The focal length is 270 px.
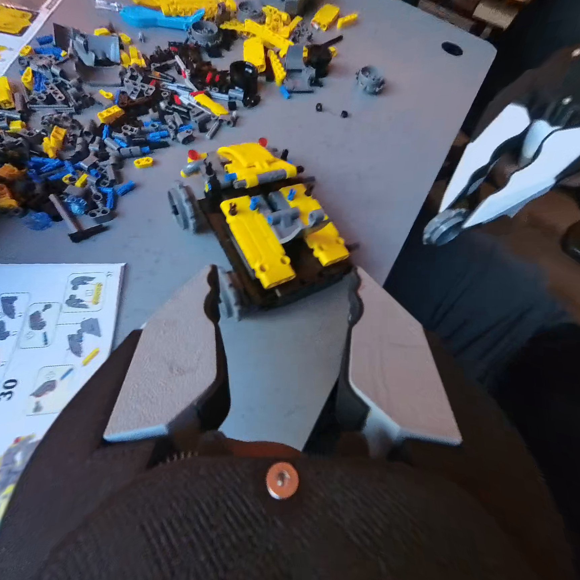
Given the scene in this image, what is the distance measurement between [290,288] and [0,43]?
39.9 centimetres

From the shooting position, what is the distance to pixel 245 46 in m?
0.324

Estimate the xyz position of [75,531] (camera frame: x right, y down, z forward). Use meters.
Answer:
(-0.035, 0.039, 0.043)

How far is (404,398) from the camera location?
6.9 cm

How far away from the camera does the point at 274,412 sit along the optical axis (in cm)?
17.8

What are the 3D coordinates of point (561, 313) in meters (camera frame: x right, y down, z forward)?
(0.342, 0.030, 0.347)

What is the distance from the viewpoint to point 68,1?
319 millimetres

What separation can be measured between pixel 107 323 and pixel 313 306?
0.483 feet

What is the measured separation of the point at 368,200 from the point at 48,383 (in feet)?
0.942

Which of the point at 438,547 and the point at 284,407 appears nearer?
the point at 438,547

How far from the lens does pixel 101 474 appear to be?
5.3cm

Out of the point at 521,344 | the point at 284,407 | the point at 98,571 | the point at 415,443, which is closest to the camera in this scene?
the point at 98,571

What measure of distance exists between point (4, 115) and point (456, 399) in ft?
1.229

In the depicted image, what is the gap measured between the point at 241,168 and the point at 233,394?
0.160 m

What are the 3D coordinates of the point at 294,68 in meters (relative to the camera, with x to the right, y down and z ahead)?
(0.005, -0.266, 0.326)

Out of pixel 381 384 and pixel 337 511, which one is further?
pixel 381 384

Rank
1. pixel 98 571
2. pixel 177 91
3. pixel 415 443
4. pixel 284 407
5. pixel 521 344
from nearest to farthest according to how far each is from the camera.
pixel 98 571 < pixel 415 443 < pixel 284 407 < pixel 177 91 < pixel 521 344

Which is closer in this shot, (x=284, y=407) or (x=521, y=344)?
(x=284, y=407)

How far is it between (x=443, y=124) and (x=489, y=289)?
0.214m

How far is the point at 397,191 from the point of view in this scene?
27.9 centimetres

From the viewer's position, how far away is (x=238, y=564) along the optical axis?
0.040 m

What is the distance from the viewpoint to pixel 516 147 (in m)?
0.255

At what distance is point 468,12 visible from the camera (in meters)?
1.882
